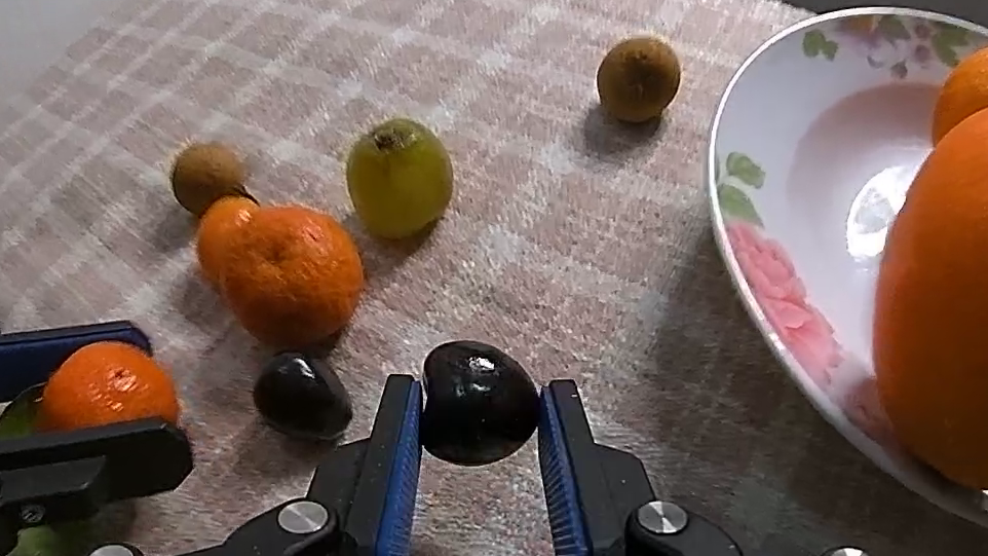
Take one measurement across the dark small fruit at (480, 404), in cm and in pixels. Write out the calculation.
True size ≈ 2.4 cm
Opposite edges: (478, 464), (483, 343)
Apparent size = √((483 − 478)² + (464 − 343)²) = 121 px
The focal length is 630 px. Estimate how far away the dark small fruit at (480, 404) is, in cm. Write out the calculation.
Distance from the camera = focal length × true size ÷ apparent size = 630 × 2.4 ÷ 121 = 12.5 cm
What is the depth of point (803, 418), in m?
0.138
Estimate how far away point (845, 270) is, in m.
0.153
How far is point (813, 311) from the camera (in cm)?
13.2
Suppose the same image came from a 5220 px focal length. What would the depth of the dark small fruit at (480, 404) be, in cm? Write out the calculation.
Distance from the camera = focal length × true size ÷ apparent size = 5220 × 2.4 ÷ 121 = 103.5 cm
